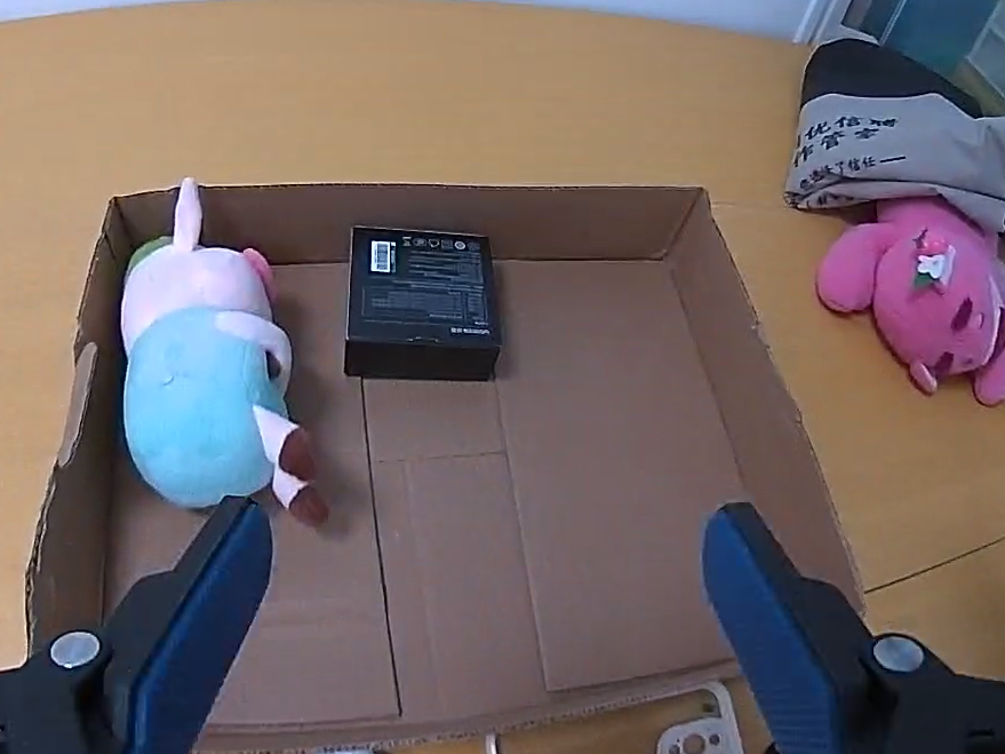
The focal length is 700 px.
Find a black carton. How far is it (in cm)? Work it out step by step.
Position in the image: (421, 301)
Edge pixels: (421, 380), (430, 230)
Size in the image = √((430 - 421)² + (380 - 230)²) = 150 px
Actual size ≈ 10.6 cm
Distance = focal length × actual size / size in the image = 700 × 10.6 / 150 = 49.5 cm
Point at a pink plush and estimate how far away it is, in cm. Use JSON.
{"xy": [927, 295], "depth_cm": 50.0}
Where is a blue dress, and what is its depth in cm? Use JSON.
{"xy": [201, 359], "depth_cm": 33.8}
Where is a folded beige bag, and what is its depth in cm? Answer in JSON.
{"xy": [893, 141], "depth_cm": 59.4}
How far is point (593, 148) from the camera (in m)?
0.672
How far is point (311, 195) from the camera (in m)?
0.458
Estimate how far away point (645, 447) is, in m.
0.462
